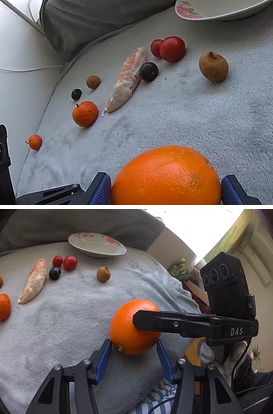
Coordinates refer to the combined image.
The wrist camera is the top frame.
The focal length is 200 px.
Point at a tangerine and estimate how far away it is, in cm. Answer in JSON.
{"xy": [85, 113], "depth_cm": 27.6}
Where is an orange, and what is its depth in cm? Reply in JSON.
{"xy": [166, 193], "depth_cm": 9.6}
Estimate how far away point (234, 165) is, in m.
0.135
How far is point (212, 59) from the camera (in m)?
0.169
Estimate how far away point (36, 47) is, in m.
0.491
